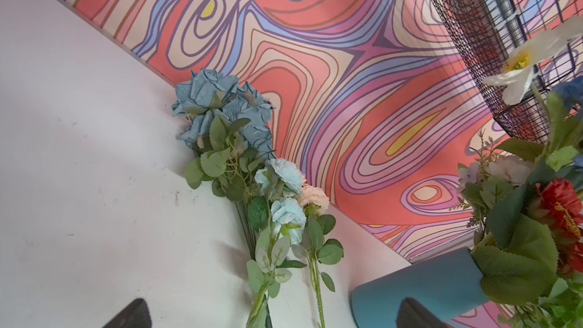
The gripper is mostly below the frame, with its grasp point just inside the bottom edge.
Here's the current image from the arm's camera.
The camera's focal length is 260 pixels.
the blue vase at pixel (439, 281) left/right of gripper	right
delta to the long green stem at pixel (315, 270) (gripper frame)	right: 7.4 cm, then down: 24.7 cm, then forward: 25.0 cm
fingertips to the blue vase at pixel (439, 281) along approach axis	21.1 cm
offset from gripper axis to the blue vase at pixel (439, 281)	right: 25.7 cm, then down: 23.0 cm
